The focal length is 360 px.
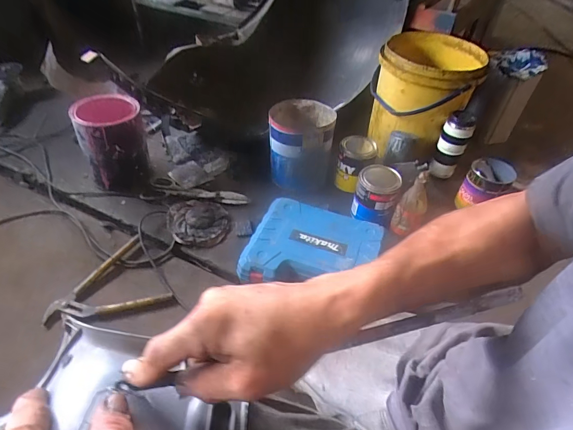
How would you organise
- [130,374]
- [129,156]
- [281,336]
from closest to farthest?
[281,336] → [130,374] → [129,156]

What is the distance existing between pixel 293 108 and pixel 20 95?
946 millimetres

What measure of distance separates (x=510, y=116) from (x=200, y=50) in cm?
94.8

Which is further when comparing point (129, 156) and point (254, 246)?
point (129, 156)

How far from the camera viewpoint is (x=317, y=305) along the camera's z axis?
0.226 metres

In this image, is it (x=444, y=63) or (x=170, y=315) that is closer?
(x=170, y=315)

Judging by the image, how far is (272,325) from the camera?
0.212 meters

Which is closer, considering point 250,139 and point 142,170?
point 142,170

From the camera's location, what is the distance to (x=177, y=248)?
2.720ft

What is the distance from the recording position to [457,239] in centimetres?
28.4

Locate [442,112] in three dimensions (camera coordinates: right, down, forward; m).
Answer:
(0.399, -0.261, 0.944)

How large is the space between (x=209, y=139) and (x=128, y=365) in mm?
870

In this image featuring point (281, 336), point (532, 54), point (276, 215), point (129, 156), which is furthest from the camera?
point (532, 54)

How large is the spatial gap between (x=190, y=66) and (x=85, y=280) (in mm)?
700

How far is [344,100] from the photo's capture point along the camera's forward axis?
1210mm

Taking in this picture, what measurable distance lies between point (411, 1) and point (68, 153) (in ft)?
3.683

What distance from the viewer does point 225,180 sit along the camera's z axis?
1.025 metres

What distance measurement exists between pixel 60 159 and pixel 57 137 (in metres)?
0.068

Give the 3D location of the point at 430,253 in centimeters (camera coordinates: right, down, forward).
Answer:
(10.7, 2.9, 27.5)

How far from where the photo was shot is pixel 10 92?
1.197 meters

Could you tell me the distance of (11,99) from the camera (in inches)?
46.29

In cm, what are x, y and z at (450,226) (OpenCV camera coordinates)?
(13.3, 0.9, 29.9)

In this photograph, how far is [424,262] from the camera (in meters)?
0.267
